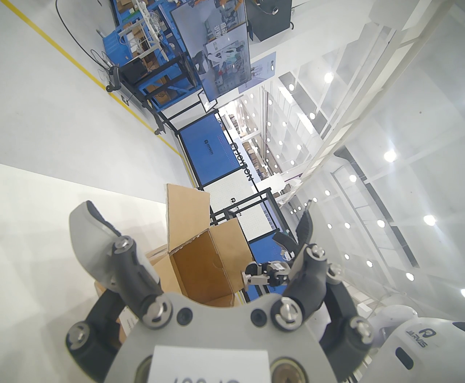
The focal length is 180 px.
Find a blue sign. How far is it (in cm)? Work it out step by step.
Location: (209, 149)
Edge pixels: (189, 157), (226, 140)
Size in the image = √((226 - 189)² + (157 - 140)²) = 41 px
True size ≈ 86.5 cm
Depth = focal length · true size / size in the image = 180 · 86.5 / 41 = 379.8 cm
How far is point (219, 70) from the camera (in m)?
2.394
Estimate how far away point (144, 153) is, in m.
2.144
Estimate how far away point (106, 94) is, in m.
1.873
